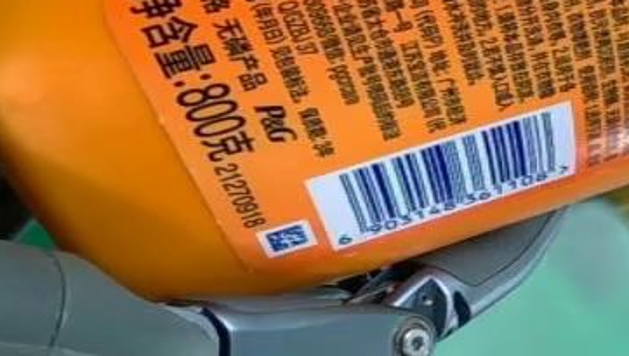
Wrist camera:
Could you check if the spot at (304, 134) is closer to the camera than 0.2 m?
A. No
B. Yes
Answer: B.
How far is the spot at (622, 23) away from the spot at (603, 2)?
Answer: 0.005 m.
The spot at (622, 23) closer than 0.2 m to the lens?
A. Yes
B. No
Answer: A.
Please tell me the depth of the spot at (336, 77) as seen from the camera.
A. 0.059 m
B. 0.109 m
Answer: B.
Estimate how far the spot at (304, 134) lies from the spot at (508, 25) in the physical scene.
Answer: 0.033 m.
Tell me the distance from the viewpoint to the spot at (603, 2).
A. 0.055 m
B. 0.108 m
Answer: B.
Can you tell how far the spot at (591, 33) is from the camera?
A. 0.111 m
B. 0.537 m
C. 0.051 m
D. 0.244 m
Answer: A.
